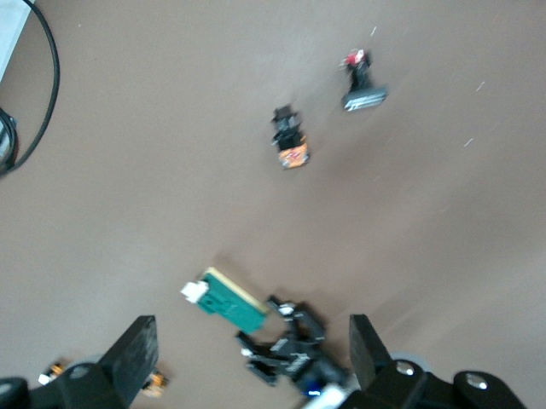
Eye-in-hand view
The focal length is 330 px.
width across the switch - 54 mm
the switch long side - 126 mm
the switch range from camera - 496 mm
